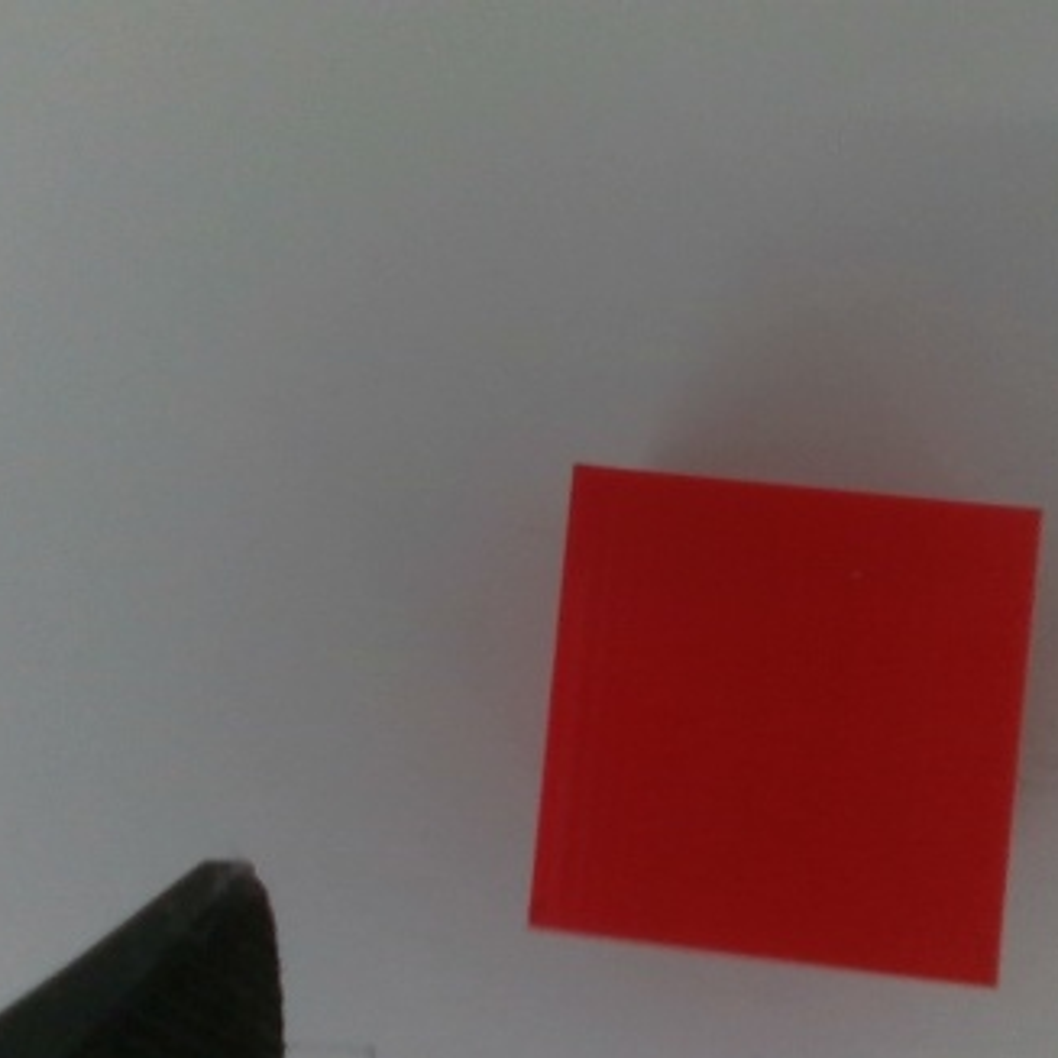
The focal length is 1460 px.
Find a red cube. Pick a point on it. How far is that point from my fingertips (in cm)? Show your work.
Where the fingertips would meet: at (719, 972), depth ≈ 11.9 cm
Red cube: at (784, 723), depth ≈ 15.5 cm
Ahead = object depth - fingertip depth = 15.5 - 11.9 = 3.6 cm
Right of the fingertips ≈ 0.9 cm
Down from the fingertips ≈ -1.7 cm
Distance = √(ahead² + right² + down²) = √(3.6² + 0.9² + (-1.7)²) = 4.1 cm
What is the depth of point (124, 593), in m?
0.218
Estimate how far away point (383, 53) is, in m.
0.214
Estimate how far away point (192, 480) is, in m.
0.217
